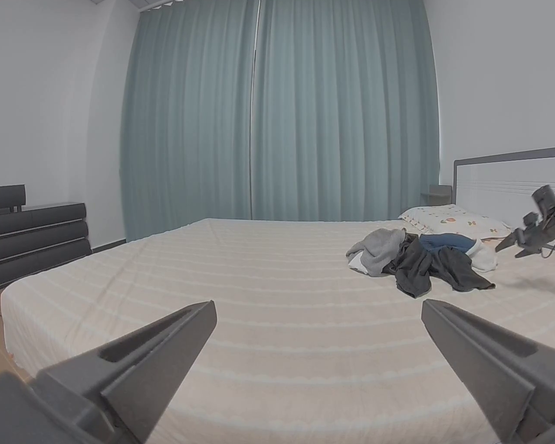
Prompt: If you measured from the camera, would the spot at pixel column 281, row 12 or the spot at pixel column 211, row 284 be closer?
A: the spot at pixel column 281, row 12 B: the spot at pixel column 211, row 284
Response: B

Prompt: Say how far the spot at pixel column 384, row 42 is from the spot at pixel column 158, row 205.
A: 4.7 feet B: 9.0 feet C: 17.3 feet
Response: B

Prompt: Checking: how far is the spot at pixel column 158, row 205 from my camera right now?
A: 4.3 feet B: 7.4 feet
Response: B

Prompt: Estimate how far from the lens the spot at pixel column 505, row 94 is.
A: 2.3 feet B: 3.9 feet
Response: A

